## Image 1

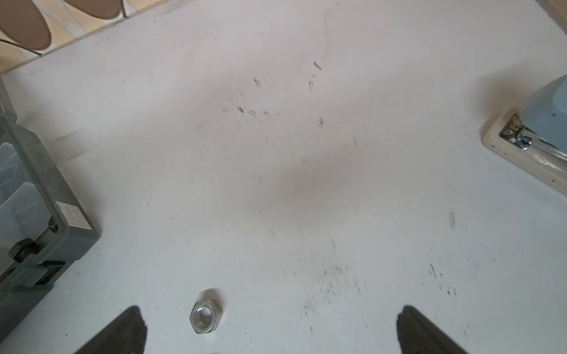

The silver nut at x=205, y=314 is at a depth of 23.0 centimetres.
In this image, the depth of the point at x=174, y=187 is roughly 27.4 centimetres.
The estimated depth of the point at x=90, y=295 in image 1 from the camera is 25.0 centimetres.
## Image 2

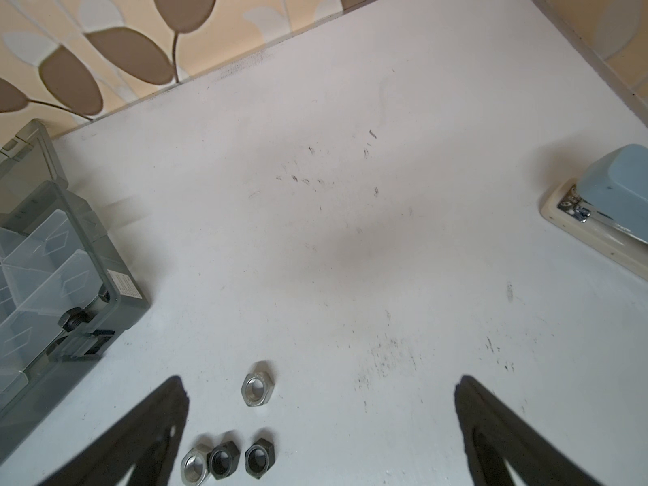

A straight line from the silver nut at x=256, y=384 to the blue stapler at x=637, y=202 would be 30.4 centimetres long.
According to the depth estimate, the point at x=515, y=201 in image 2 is 25.0 centimetres from the camera.
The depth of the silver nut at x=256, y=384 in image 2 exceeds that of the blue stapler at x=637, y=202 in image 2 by 6.7 centimetres.
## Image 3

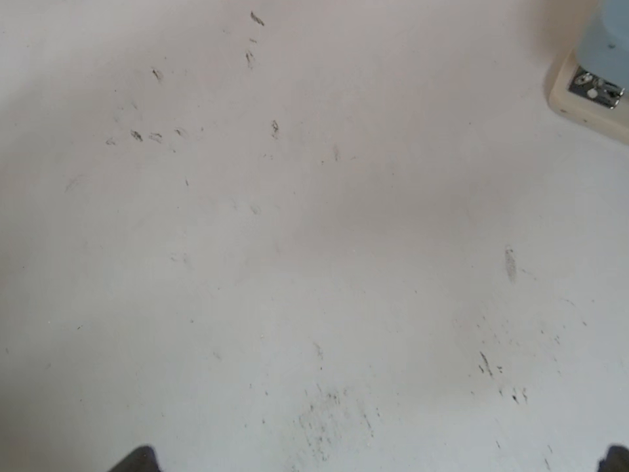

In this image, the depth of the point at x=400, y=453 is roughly 19.8 centimetres.
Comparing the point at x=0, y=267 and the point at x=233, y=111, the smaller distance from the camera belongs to the point at x=233, y=111.
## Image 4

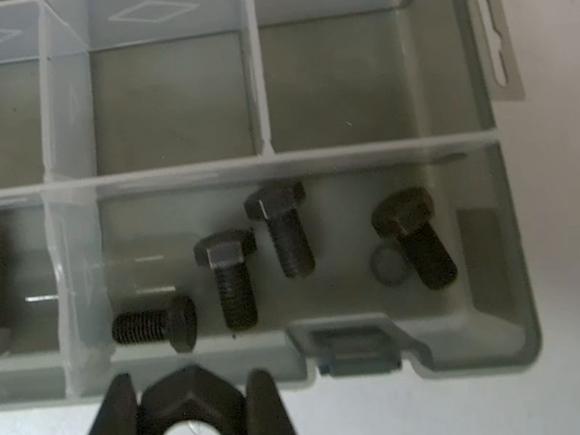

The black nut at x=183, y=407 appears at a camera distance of 8.9 centimetres.
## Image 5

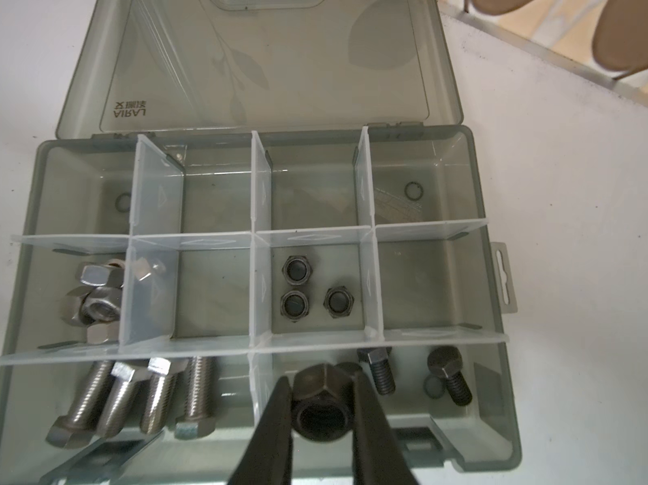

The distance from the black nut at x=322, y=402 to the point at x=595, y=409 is 24.2 centimetres.
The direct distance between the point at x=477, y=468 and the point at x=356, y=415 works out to 12.7 centimetres.
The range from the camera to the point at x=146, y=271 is 17.6 centimetres.
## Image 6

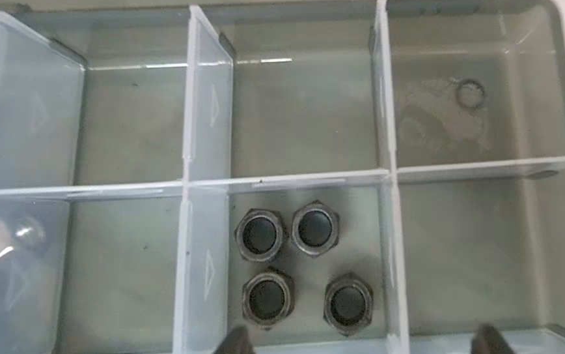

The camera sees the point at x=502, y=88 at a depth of 19.9 centimetres.
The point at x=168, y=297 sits 21.1 centimetres from the camera.
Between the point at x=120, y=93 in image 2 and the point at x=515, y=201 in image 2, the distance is 55.2 centimetres.
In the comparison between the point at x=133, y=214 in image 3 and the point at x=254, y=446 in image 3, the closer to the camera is the point at x=254, y=446 in image 3.
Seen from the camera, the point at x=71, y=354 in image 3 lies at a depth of 27.6 centimetres.
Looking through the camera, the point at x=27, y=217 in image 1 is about 25.6 centimetres away.
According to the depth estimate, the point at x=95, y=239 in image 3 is 28.4 centimetres from the camera.
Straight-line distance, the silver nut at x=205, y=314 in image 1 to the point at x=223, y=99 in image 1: 21.4 centimetres.
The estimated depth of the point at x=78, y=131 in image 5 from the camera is 21.4 centimetres.
